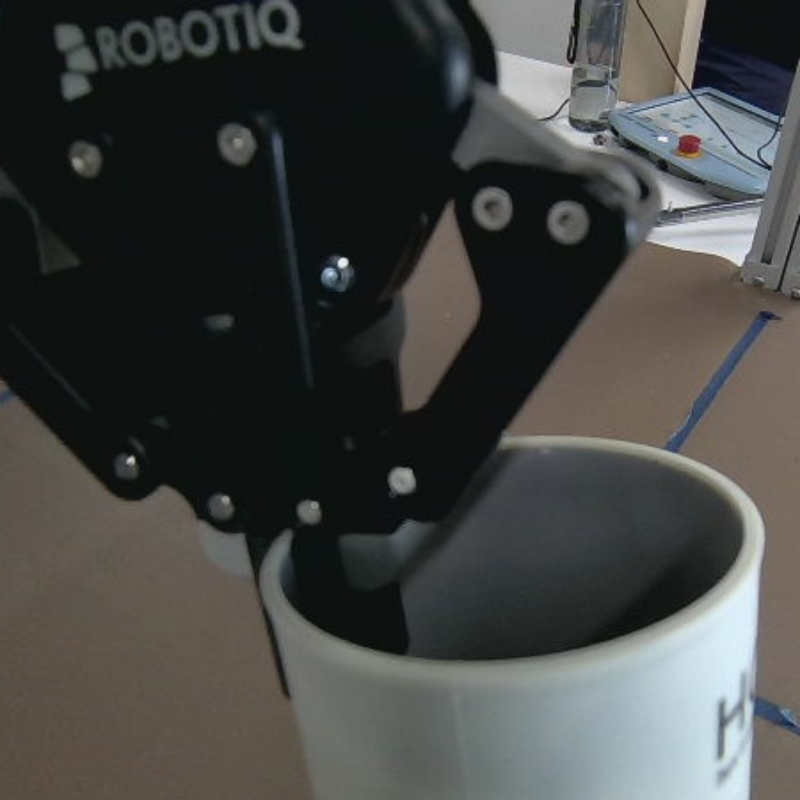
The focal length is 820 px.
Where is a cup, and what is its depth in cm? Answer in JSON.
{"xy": [564, 710], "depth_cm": 12.9}
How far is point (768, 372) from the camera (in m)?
0.609
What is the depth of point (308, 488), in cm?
15.1
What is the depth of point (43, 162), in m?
0.130
